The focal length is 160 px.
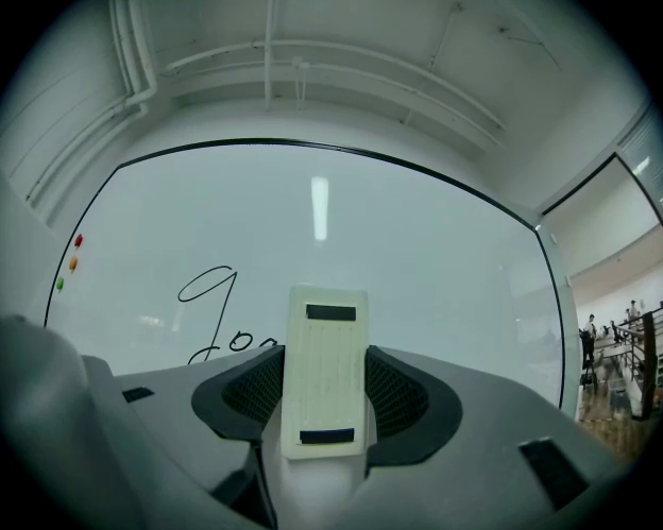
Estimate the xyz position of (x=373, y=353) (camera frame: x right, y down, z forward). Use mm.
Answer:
(27, 56, 93)

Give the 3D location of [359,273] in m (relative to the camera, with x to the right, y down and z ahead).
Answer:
(0.025, 0.008, 0.142)

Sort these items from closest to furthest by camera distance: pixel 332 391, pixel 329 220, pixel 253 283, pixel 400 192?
pixel 332 391 < pixel 253 283 < pixel 329 220 < pixel 400 192

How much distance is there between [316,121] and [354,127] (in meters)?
0.32

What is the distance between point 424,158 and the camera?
1.09 meters

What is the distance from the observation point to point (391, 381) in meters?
0.07

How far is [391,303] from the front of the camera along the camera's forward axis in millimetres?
134

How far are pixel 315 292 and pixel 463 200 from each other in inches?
11.39

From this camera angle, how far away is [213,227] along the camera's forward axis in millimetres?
145

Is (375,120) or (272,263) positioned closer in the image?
(272,263)

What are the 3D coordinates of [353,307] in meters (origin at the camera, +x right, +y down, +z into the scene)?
(0.015, 0.029, 0.106)

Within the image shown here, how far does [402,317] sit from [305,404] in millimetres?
101

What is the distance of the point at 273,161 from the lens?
0.642ft

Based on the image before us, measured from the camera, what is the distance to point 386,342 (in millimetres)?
120

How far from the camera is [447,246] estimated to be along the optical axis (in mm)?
168

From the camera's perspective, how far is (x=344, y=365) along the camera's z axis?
0.311 ft

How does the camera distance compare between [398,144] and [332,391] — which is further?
[398,144]

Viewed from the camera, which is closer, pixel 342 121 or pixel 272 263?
pixel 272 263

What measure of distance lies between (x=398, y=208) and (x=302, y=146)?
180mm

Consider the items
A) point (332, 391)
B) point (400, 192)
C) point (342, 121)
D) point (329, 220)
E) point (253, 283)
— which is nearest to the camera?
point (332, 391)

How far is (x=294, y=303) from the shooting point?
0.10 metres

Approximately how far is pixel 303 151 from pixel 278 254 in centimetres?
17.8

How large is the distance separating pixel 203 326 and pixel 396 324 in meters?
0.16
